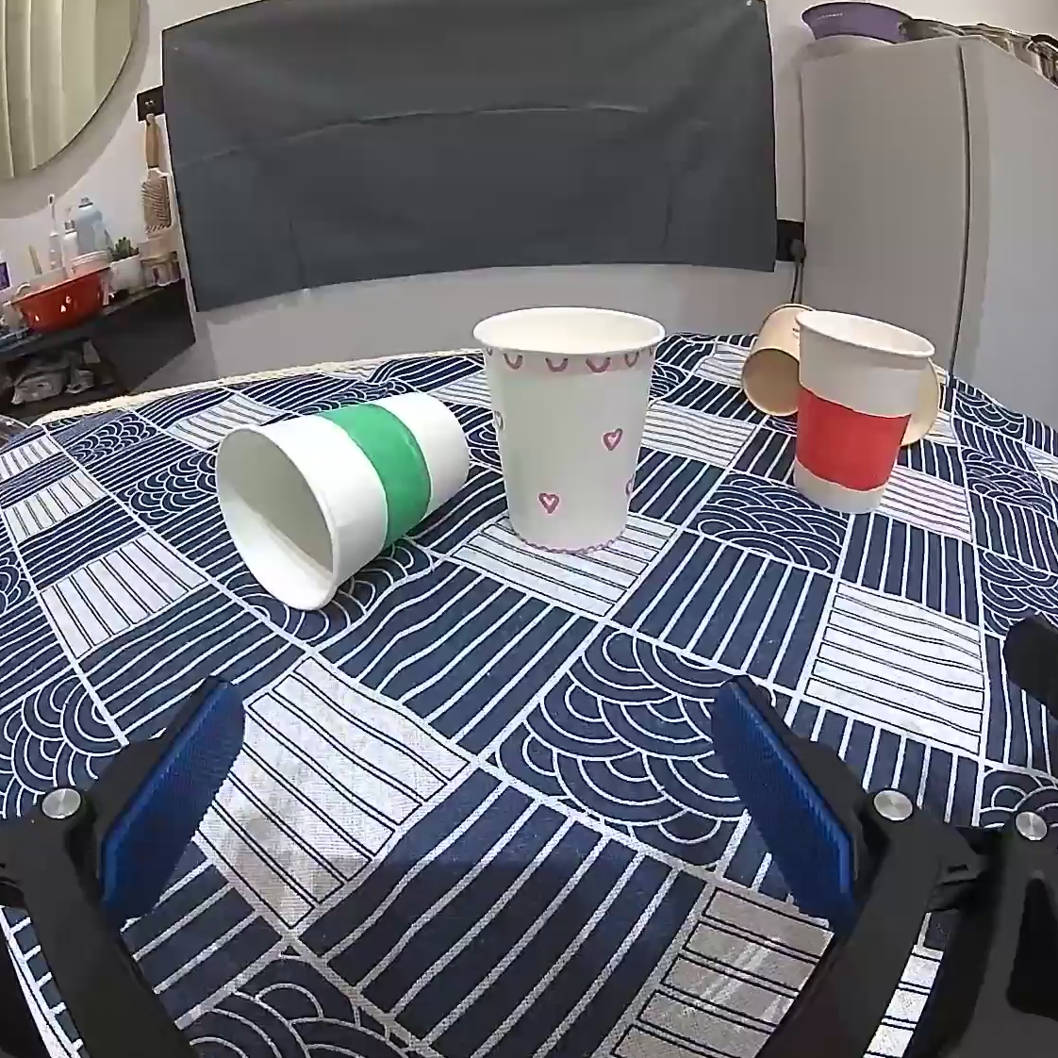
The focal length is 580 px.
[request] Estimate the physical length of the green-banded paper cup seen at (316, 494) from the picture. (in cm)
[reply] 10.4
[request] How far should the jaws open to grab the green-banded paper cup seen at (316, 494) in cm?
[reply] 5.9
[request] How far is the red-banded cup seen at (866, 371) from me, looking through this camera in cm?
[reply] 21.1
[request] Distance from the green-banded paper cup seen at (316, 494) to the tan cup seen at (771, 371) in cm?
[reply] 31.7
